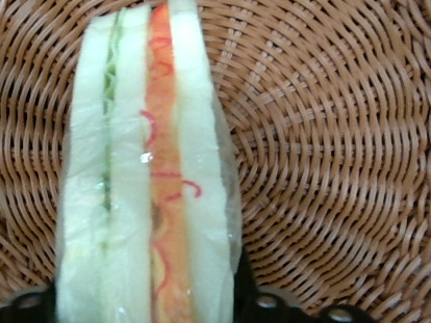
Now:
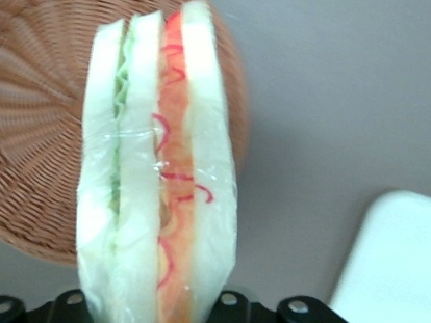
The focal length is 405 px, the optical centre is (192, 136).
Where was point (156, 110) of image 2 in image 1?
moved
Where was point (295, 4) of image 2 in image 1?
out of view
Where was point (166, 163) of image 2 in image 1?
moved
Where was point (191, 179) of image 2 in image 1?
moved
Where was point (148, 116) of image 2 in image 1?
moved
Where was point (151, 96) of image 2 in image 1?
moved
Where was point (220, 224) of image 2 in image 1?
moved
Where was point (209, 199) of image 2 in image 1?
moved
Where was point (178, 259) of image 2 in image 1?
moved
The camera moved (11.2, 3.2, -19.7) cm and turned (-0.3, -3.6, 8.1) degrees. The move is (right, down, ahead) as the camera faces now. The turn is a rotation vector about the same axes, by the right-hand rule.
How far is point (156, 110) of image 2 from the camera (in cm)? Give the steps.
In image 1: it moved, so can't triangulate
Depth by eye ≈ 13.1 cm
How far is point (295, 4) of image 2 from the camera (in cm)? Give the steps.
In image 1: out of view, so can't triangulate
Depth by eye ≈ 37.0 cm
